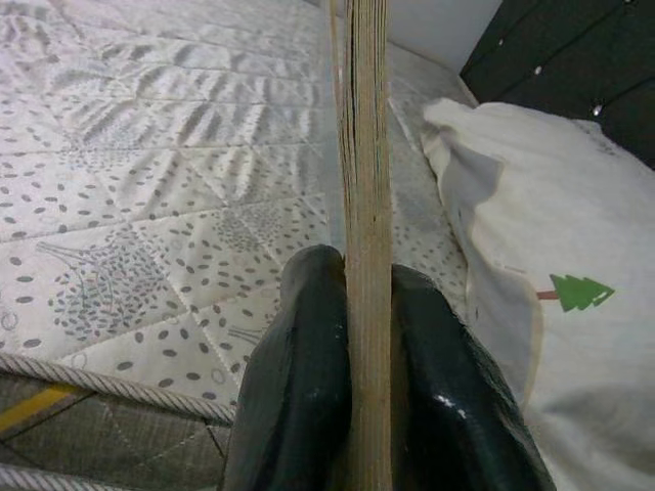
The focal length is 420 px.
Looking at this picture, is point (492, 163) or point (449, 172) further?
point (449, 172)

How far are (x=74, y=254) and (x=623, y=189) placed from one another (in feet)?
1.793

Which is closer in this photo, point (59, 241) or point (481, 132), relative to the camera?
point (59, 241)

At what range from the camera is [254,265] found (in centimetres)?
37.4

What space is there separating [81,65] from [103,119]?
117 mm

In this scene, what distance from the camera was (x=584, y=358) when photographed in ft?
1.110

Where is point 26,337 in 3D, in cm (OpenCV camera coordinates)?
(-18.6, 5.6, 25.2)

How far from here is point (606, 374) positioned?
0.329m

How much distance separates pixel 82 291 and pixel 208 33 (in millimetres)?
627

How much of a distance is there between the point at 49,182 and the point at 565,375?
0.454m

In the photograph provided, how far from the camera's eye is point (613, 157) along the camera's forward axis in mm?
532

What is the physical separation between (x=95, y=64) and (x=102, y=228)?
30.0 centimetres

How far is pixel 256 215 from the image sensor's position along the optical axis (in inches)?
16.83

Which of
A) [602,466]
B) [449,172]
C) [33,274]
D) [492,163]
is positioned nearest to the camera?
[33,274]

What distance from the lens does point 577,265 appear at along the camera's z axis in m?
0.390

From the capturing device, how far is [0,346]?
24.4 cm

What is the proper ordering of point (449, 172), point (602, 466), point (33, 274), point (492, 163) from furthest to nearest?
point (449, 172) → point (492, 163) → point (602, 466) → point (33, 274)

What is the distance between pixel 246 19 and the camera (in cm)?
90.3

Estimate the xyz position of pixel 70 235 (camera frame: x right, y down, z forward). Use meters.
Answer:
(-0.199, -0.007, 0.316)

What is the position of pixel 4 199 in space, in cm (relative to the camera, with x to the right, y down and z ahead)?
(-24.9, -3.5, 31.6)

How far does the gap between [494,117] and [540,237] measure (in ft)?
0.977

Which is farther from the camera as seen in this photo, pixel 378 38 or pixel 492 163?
pixel 492 163

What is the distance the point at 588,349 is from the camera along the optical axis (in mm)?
340
